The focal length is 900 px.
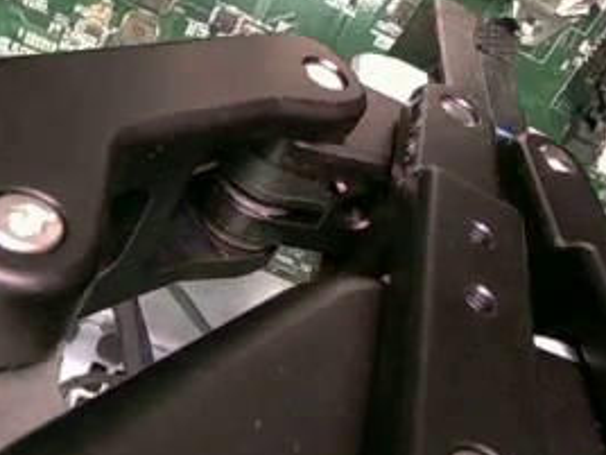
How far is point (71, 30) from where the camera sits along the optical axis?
207mm

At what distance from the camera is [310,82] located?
4.35 inches

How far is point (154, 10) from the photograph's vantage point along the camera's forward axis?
7.95 inches

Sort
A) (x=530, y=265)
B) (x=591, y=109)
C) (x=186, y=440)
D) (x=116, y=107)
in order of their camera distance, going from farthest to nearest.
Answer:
(x=591, y=109) → (x=530, y=265) → (x=116, y=107) → (x=186, y=440)

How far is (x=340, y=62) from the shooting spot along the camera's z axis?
0.117 m

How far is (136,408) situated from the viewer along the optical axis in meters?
0.068

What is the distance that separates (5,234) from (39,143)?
0.012 m

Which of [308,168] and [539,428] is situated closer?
[539,428]

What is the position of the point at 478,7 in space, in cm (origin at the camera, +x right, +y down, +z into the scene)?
(3.9, -4.9, 19.3)

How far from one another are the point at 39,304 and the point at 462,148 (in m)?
0.063

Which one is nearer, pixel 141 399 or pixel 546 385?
pixel 141 399

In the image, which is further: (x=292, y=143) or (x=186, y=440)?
(x=292, y=143)

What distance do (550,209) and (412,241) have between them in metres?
0.031

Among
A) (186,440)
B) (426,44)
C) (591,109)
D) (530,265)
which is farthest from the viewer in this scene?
(591,109)

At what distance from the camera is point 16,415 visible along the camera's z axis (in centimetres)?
7.1

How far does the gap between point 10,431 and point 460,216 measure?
0.158 feet

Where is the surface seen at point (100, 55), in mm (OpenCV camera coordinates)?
(-21, -18, 95)

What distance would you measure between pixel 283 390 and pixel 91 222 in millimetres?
21

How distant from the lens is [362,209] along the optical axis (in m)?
0.118

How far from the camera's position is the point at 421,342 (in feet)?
0.248

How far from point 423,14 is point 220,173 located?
0.064 metres

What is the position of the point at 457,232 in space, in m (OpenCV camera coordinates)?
(0.016, 0.000, 0.092)

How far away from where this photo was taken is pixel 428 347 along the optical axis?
7.6 centimetres
